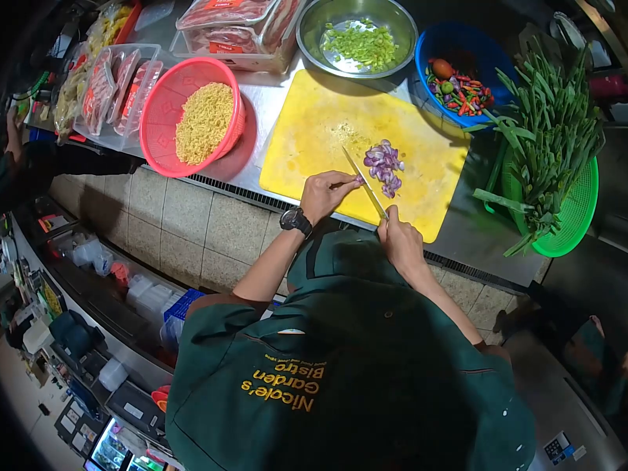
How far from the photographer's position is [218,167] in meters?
0.55

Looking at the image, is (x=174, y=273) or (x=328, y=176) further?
(x=174, y=273)

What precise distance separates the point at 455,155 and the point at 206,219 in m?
1.41

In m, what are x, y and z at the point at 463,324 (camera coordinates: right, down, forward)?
(0.269, 0.166, 0.357)

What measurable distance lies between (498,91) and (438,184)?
320mm

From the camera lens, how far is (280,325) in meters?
0.27

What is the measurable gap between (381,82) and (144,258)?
1.94 m

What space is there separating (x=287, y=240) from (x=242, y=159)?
0.24 m

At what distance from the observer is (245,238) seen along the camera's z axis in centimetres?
144.6

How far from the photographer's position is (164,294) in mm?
1329

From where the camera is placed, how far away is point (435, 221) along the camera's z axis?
52.7 cm

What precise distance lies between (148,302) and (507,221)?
1759 mm

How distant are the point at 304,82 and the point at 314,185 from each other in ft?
0.81

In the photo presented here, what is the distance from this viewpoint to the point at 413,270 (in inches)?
16.58

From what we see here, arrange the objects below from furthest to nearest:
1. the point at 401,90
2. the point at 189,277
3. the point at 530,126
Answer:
the point at 189,277 → the point at 401,90 → the point at 530,126

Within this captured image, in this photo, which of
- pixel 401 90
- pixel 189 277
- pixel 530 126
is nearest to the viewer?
pixel 530 126

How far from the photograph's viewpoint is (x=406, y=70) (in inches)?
17.31

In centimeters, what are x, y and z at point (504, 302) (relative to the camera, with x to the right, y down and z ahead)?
(147.5, 53.7, 139.2)

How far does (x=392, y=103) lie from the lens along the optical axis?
46.2 centimetres

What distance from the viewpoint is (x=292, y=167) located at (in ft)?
1.71

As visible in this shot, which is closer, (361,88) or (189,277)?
(361,88)

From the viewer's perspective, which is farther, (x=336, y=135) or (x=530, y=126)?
(x=336, y=135)

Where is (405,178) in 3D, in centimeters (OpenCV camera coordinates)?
(20.5, -13.0, 50.4)
